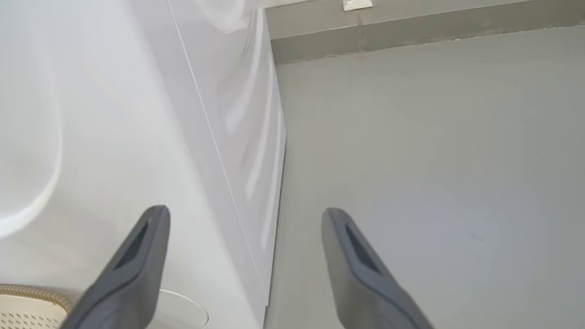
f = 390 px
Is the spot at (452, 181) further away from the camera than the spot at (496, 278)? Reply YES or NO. YES.
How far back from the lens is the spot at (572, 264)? ~49.8 cm.
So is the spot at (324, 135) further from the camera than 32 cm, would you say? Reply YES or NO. YES.
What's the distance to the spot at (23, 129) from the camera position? ~28.3 cm.
